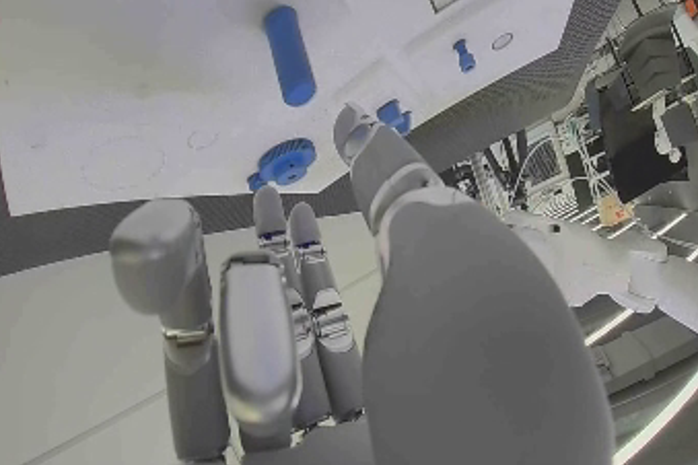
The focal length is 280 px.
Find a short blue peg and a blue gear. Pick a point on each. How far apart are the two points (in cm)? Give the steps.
Short blue peg: at (285, 54), depth ≈ 10.9 cm
Blue gear: at (285, 159), depth ≈ 25.6 cm
Offset in the image plane ≈ 5.2 cm
Depth offset = 25.6 - 10.9 = 14.7 cm
Distance = √(offset in the image plane² + depth offset²) = √(5.2² + 14.7²) = 15.6 cm
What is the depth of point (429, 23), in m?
0.170
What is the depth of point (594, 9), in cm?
20.1
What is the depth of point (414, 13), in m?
0.156
